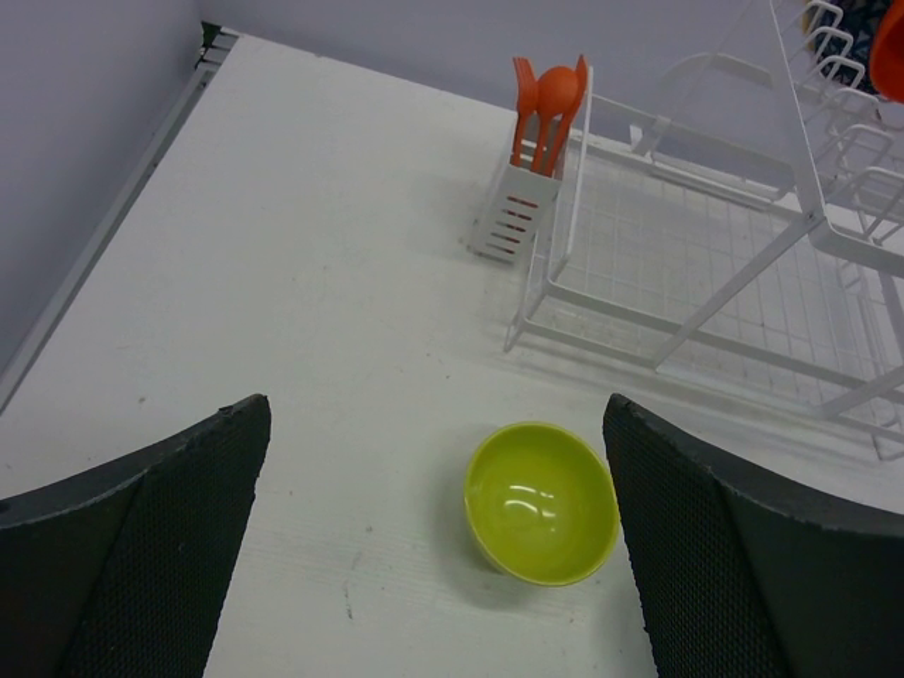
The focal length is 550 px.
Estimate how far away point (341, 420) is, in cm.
42.9
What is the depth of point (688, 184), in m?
0.67
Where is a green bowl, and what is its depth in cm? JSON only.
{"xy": [541, 502], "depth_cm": 41.0}
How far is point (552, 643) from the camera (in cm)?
37.6
